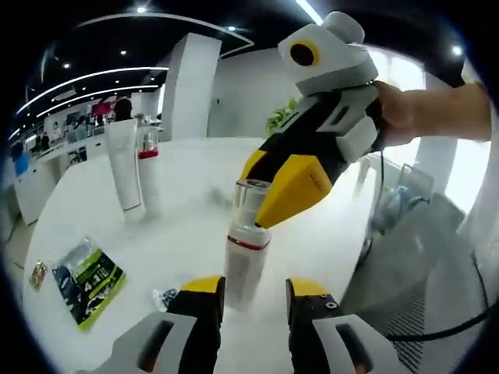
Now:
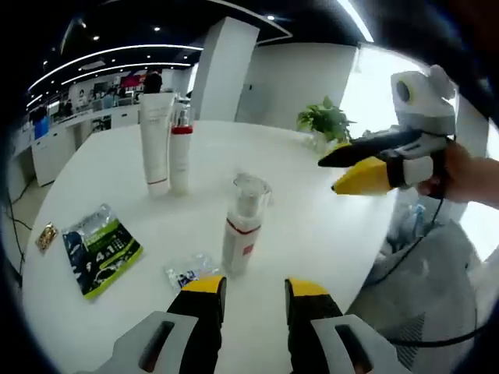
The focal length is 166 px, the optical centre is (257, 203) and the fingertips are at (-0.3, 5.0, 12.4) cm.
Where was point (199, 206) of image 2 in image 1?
[175, 226]
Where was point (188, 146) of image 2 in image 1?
[156, 169]
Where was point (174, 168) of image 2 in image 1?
[146, 193]
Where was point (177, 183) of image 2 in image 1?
[151, 206]
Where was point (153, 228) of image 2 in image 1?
[133, 253]
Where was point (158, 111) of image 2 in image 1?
[123, 138]
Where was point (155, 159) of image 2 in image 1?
[127, 186]
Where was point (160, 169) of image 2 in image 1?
[133, 195]
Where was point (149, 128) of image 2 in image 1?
[117, 157]
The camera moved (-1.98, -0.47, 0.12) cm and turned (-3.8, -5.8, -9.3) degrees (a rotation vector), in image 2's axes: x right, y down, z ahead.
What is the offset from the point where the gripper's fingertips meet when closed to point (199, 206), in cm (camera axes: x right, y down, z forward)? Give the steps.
Same point in image 1: (175, 226)
Lens distortion: small
With the camera's turn undone = (175, 226) rotated by (3.8, 5.8, 9.3) degrees = (194, 203)
Parallax in x = 194 - 199 = -5 px, too small to triangulate
Depth ≈ 28.1 cm
Right of the camera ≈ -10.2 cm
Down from the camera ≈ 0.5 cm
Offset = (right, down, depth) - fingertips = (-10.2, 0.5, 28.1) - (-0.3, 5.0, 12.4) = (-9.9, -4.5, 15.7) cm
Between the fingers? no
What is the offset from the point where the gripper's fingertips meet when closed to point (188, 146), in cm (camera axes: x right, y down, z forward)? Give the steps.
Same point in image 1: (156, 169)
Lens distortion: too large to triangulate
Depth ≈ 25.4 cm
Right of the camera ≈ -11.8 cm
Down from the camera ≈ -9.9 cm
Offset = (right, down, depth) - fingertips = (-11.8, -9.9, 25.4) - (-0.3, 5.0, 12.4) = (-11.5, -14.9, 13.0) cm
Between the fingers? no
